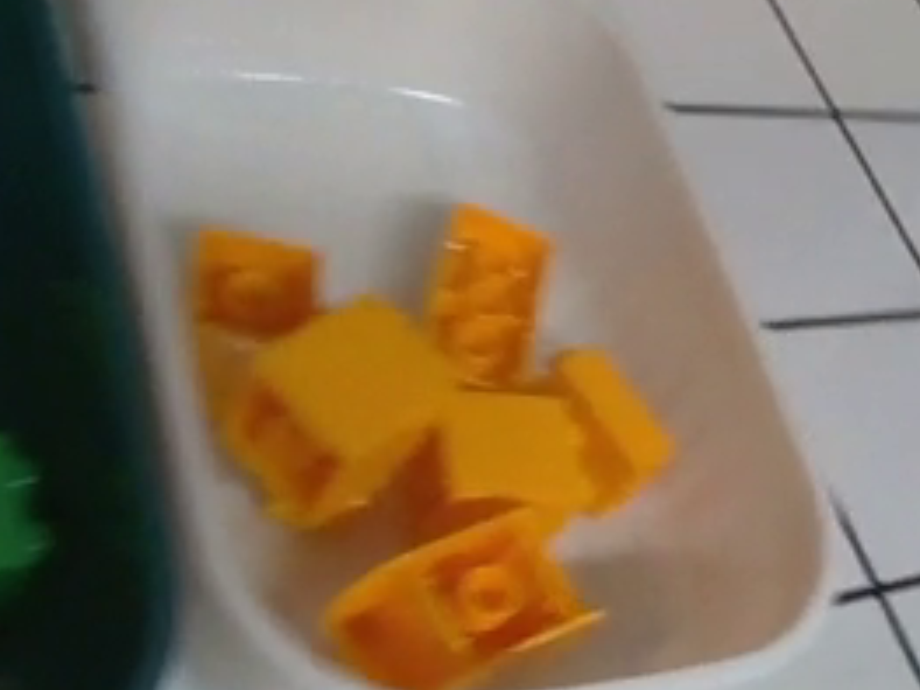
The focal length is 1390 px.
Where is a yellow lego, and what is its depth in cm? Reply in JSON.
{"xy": [330, 408], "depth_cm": 30.0}
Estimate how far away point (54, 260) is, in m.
0.330
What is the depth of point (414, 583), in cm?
31.3
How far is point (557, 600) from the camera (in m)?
0.327
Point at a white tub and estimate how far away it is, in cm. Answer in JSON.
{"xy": [323, 75], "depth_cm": 43.8}
